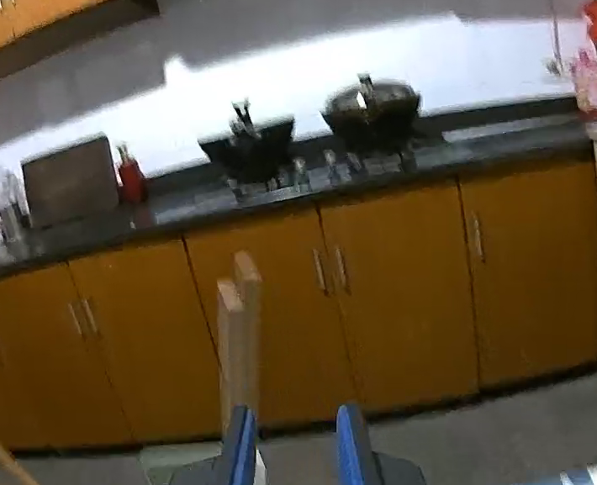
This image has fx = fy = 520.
does the point at (53, 261) sit closer to the lens than the point at (7, 144) does
(yes/no)
=> Yes
In terms of distance from the camera, by what margin does the point at (478, 7) exceed the point at (360, 172)? [m] Answer in a sentence.
=> That's about 0.32 meters.
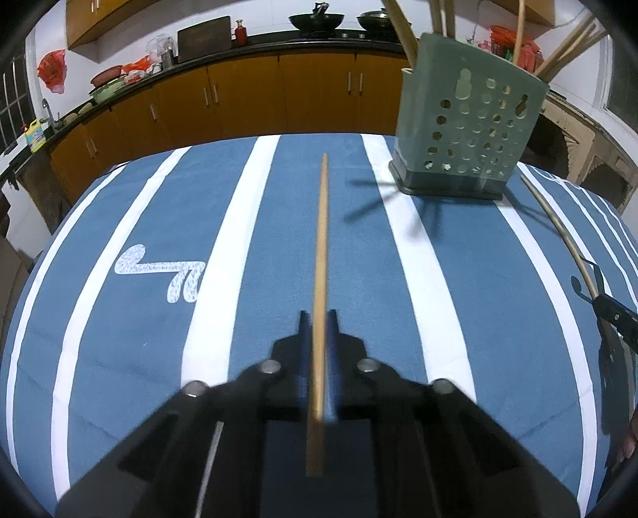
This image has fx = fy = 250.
does the point at (174, 109) sit closer to the lens than the point at (491, 193) does
(yes/no)
=> No
In terms of distance from the camera, by what margin does the point at (283, 102) exceed the point at (341, 195)? [m] Answer in a sentence.
=> That's about 0.89 meters.
